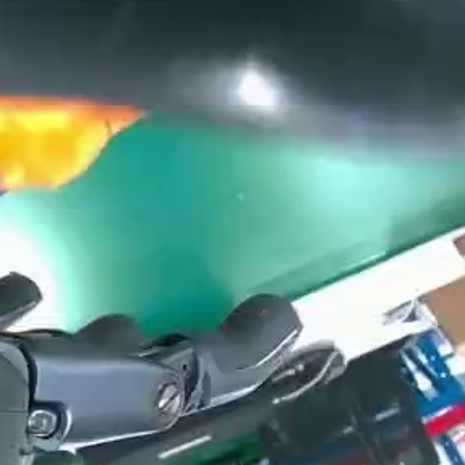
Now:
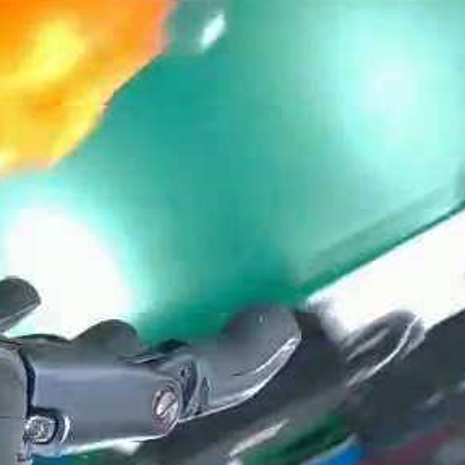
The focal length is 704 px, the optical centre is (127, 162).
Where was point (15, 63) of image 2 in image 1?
[37, 107]
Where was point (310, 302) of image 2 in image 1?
hidden
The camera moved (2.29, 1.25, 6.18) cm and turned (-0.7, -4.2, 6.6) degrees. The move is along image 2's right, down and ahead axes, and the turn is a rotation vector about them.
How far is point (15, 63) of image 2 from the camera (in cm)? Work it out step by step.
In image 1: (37, 107)
Lens distortion: small
Without the rotation = (37, 107) rotated by (0.7, 4.2, -6.6) degrees = (83, 106)
Shift in x = 83 - 15 = 68 px
Pixels from centre = 83 - 127 = -44 px
Depth = (focal length * move right - pixels from centre * move ahead) / shift = (704 * 2.29 - (-44) * 6.18) / 68 = (1612.16 - (-271.92)) / 68 = 1884.08 / 68 = 27.7 cm
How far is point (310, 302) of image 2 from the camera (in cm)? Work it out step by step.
In image 1: hidden, so can't triangulate
Estimated depth: about 81.1 cm
